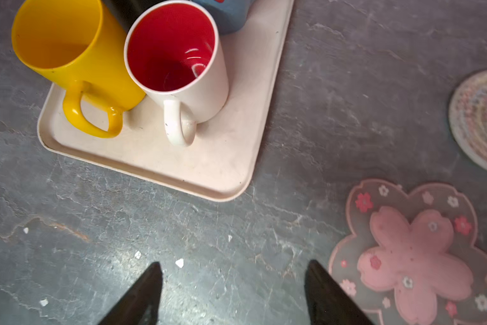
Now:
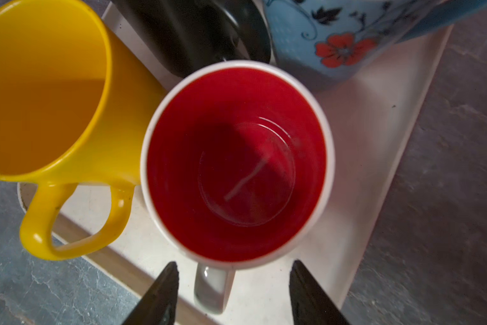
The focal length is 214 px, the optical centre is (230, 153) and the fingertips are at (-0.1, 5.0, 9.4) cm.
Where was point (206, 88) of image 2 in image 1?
[154, 23]
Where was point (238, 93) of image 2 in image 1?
[172, 24]
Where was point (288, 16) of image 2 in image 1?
out of view
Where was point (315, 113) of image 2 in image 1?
[211, 22]
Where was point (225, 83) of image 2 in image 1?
[165, 19]
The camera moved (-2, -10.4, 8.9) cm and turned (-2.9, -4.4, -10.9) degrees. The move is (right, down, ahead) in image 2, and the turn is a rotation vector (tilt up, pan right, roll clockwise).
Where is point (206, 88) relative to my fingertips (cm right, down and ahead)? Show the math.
Match in image 1: (154, 23)
Lens distortion: small, but non-square pixels can throw off triangulation
Estimated depth: about 10.9 cm
Right of the camera: about -1.2 cm
Down from the camera: about -3.1 cm
From the fingertips = (right, down, depth) - fingertips = (-1.2, -3.1, 10.9) - (-0.1, 5.0, 9.4) = (-1.1, -8.1, 1.5) cm
Between the fingers? no
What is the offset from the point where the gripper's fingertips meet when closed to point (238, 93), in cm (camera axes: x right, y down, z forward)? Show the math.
Match in image 1: (172, 24)
Lens distortion: small, but non-square pixels can throw off triangulation
Estimated depth: about 12.0 cm
Right of the camera: about 0.5 cm
Down from the camera: about -3.2 cm
From the fingertips = (right, down, depth) - fingertips = (0.5, -3.2, 12.0) - (-0.1, 5.0, 9.4) = (0.6, -8.2, 2.6) cm
Between the fingers? no
